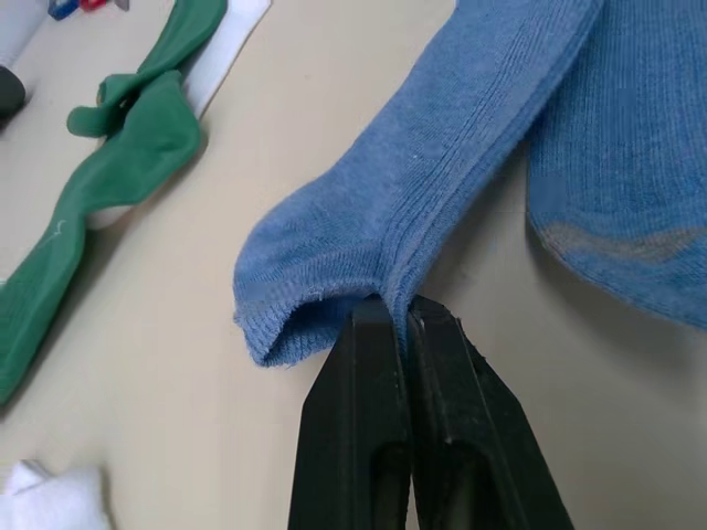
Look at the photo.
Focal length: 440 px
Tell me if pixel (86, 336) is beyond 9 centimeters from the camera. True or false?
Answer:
True
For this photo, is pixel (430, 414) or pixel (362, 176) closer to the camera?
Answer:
Pixel (430, 414)
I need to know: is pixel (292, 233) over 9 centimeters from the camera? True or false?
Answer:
True
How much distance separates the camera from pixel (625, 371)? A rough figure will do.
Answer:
~9 centimeters
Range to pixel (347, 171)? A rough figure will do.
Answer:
~15 centimeters
